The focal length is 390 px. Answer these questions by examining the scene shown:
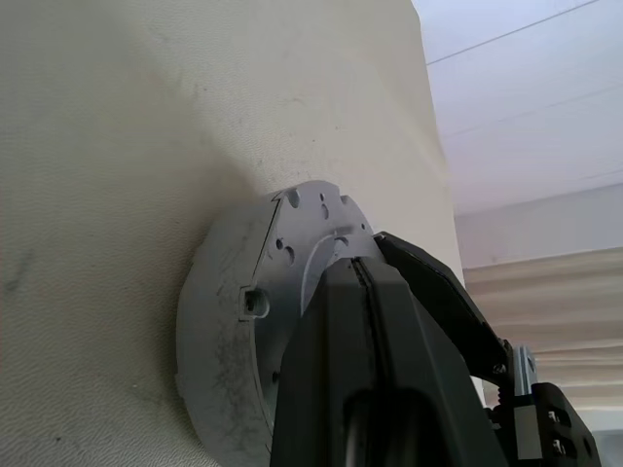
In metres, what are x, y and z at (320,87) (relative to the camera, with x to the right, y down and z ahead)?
(0.005, -0.086, 0.211)

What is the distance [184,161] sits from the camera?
112mm

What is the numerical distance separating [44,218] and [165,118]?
0.155ft

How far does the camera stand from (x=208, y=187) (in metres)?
0.119

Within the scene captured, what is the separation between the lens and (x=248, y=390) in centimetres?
8.1

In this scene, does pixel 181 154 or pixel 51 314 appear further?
pixel 181 154

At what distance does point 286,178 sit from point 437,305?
8.0 centimetres

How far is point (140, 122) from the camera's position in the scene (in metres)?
0.100

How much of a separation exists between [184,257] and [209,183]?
27 mm

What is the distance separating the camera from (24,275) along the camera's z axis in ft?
0.228

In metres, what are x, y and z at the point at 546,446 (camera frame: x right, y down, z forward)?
(0.081, 0.071, 0.133)

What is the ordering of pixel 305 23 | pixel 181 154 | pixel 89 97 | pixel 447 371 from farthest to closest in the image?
pixel 305 23
pixel 181 154
pixel 89 97
pixel 447 371

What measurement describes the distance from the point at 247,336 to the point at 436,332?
0.127ft

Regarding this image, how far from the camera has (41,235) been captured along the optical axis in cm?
7.3

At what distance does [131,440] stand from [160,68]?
3.84 inches

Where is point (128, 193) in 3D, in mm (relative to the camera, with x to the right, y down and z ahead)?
(-45, -12, 93)

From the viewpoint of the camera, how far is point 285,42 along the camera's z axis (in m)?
0.183

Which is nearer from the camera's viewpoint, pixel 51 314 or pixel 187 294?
pixel 51 314

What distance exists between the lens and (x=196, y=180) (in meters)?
0.115

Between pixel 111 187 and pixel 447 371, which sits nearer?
pixel 447 371

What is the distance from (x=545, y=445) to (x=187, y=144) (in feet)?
0.513

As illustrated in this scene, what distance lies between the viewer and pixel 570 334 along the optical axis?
46.98 inches

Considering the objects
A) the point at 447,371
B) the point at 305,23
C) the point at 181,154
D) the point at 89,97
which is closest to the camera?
the point at 447,371
